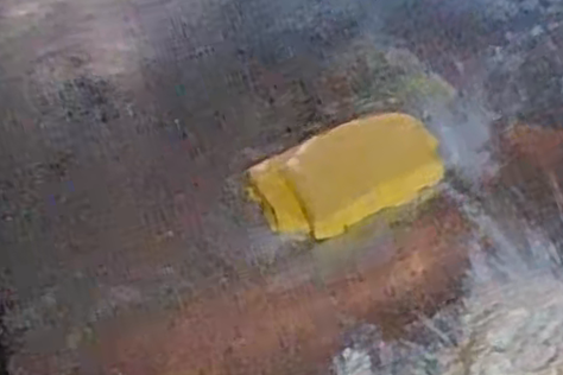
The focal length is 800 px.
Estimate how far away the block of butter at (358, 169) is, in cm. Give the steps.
Edges: (264, 215), (435, 136)
Physical size ≈ 15.4 cm
Size in the image = √((435 - 264)² + (215 - 136)²) = 188 px
Distance = focal length × physical size / size in the image = 800 × 15.4 / 188 = 65.5 cm
